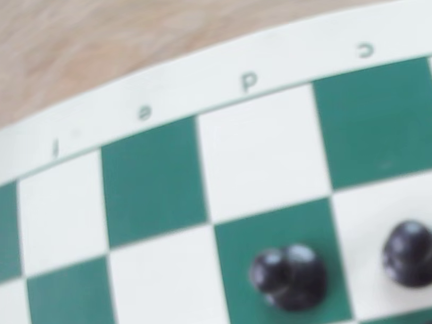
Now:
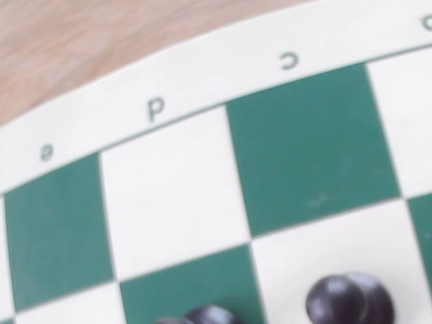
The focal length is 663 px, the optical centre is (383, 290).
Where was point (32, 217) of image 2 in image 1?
[128, 168]
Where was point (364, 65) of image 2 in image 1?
[427, 59]
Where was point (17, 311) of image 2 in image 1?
[111, 248]
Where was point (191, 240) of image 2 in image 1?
[280, 192]
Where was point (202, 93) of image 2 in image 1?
[291, 72]
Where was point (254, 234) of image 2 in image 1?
[334, 189]
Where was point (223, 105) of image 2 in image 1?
[309, 83]
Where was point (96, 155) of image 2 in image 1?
[193, 117]
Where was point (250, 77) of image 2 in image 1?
[332, 62]
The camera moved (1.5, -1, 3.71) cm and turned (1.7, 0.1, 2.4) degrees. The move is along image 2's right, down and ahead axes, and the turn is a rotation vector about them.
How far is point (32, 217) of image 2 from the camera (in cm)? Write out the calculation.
Same point in image 1: (128, 168)
Lens distortion: too large to triangulate
Estimated depth: about 16.0 cm
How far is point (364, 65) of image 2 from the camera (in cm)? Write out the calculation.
Same point in image 1: (427, 59)
Lens distortion: too large to triangulate
Estimated depth: about 15.5 cm
